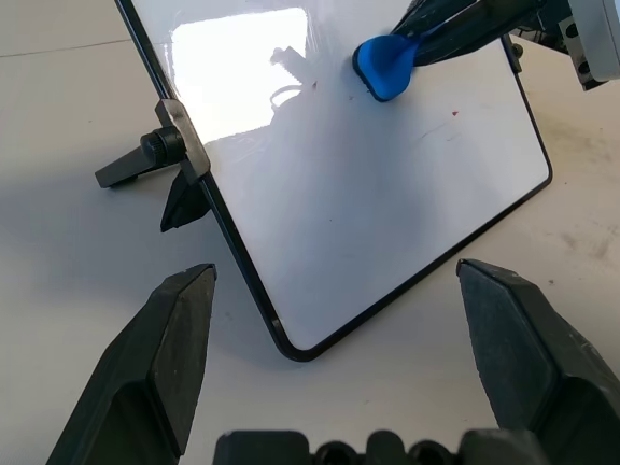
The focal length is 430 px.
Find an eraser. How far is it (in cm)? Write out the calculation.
Position in the image: (385, 66)
Edges: (373, 97), (390, 34)
Apparent size = √((390 − 373)² + (97 − 34)²) = 65 px
Actual size ≈ 2.2 cm
Distance = focal length × actual size ÷ apparent size = 430 × 2.2 ÷ 65 = 14.6 cm
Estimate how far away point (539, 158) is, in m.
0.211
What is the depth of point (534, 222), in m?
0.191
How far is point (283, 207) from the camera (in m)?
0.123
